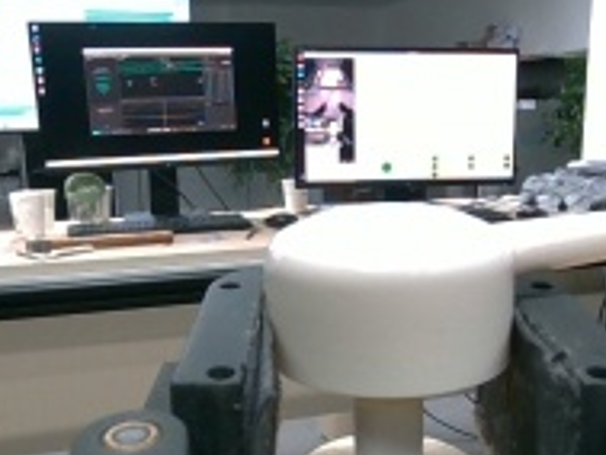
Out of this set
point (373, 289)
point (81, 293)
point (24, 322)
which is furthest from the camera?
point (24, 322)

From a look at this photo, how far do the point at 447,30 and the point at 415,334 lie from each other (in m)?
6.099

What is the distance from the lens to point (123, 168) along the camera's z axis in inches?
67.59

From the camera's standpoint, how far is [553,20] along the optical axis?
194.31 inches

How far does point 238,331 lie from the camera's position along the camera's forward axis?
91 millimetres

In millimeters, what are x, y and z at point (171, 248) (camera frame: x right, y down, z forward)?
(-268, 45, 1434)

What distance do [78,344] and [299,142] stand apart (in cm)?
70.7

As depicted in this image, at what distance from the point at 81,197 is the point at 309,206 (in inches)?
22.29

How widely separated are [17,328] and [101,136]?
52.7 cm

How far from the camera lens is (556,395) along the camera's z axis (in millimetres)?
81

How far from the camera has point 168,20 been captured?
66.17 inches

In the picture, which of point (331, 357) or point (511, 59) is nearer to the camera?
point (331, 357)

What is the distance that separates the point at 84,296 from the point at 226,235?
68.0 cm

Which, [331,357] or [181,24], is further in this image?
[181,24]

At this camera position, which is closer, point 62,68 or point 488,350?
point 488,350

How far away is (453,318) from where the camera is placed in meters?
0.084

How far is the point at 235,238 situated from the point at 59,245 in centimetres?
36.7

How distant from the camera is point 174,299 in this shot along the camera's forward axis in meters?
0.951

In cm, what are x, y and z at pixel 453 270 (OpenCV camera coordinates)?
(1.8, 0.5, 8.4)

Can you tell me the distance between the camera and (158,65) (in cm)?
168.8

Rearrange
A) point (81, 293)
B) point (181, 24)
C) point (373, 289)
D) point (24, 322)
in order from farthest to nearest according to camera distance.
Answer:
point (181, 24) → point (24, 322) → point (81, 293) → point (373, 289)

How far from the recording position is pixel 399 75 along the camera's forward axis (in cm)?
173.9

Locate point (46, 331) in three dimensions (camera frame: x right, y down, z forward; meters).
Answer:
(-0.509, 0.209, 1.386)
